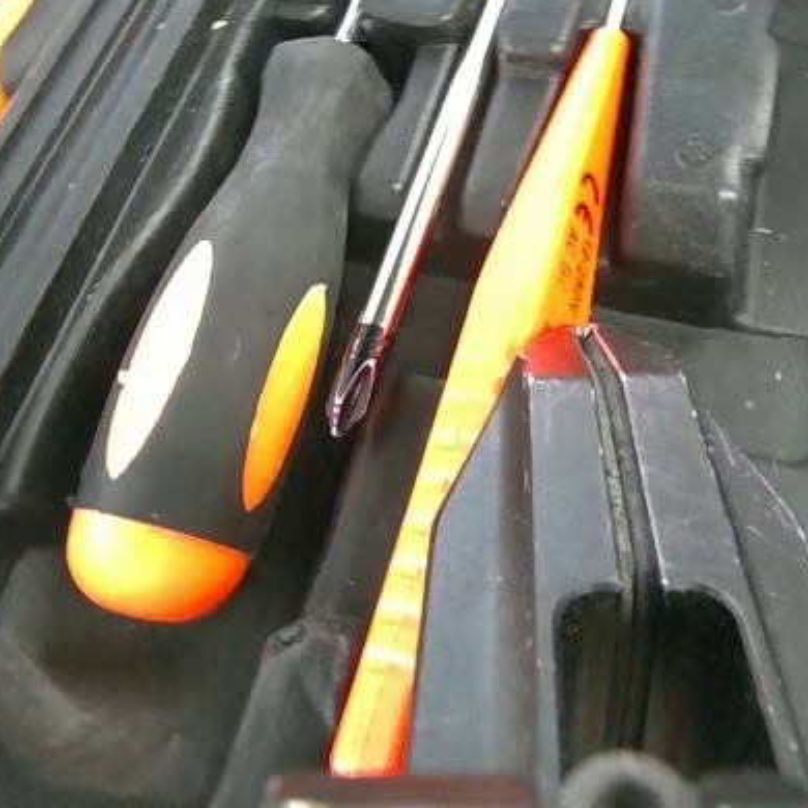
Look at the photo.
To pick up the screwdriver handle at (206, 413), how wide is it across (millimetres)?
23 mm wide.
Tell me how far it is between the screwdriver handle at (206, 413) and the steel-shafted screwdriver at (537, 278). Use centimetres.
My estimate is 4.4 cm.
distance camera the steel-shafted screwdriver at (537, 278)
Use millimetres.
It's roughly 104 mm from the lens.
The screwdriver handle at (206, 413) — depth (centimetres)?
Depth: 9.9 cm.
